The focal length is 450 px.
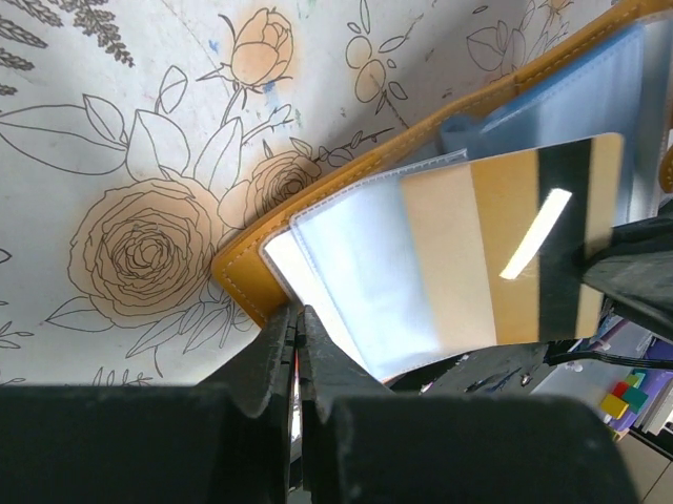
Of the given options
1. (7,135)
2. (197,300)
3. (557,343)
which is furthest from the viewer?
(557,343)

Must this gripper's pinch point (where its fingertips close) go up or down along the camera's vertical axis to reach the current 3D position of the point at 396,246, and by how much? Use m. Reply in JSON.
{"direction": "up", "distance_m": 0.022}

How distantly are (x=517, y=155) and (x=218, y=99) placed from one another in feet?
0.25

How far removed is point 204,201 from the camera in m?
0.12

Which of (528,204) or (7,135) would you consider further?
(528,204)

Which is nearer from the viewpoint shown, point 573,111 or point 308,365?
point 308,365

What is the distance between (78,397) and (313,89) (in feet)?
0.35

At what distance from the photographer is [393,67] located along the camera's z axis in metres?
0.14

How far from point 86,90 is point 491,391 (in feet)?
1.03

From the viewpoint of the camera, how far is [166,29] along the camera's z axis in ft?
0.30

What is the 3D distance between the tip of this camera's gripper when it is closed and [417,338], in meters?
0.05

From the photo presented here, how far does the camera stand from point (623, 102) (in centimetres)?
13.5

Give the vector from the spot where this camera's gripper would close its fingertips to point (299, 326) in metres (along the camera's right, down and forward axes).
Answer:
(0.004, 0.000, -0.027)

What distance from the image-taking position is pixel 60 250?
0.10 metres

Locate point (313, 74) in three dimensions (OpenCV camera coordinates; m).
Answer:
(-0.006, -0.048, 0.121)

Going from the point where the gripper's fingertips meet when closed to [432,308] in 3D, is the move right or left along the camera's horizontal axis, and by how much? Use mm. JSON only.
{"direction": "right", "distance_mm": 46}

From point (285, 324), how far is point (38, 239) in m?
0.06

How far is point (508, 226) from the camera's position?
0.13m

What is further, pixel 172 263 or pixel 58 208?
pixel 172 263

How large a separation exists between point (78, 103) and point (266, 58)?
45 mm

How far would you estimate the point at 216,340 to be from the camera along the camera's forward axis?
137 millimetres

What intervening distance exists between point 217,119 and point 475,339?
11.4 centimetres

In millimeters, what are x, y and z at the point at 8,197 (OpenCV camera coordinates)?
(-65, -11, 85)

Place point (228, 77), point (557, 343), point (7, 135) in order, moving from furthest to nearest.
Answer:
point (557, 343)
point (228, 77)
point (7, 135)

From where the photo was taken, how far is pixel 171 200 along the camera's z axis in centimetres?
10.9

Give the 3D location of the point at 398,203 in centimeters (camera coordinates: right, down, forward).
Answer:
(1.7, -1.4, 12.9)

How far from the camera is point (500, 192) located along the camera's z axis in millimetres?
124
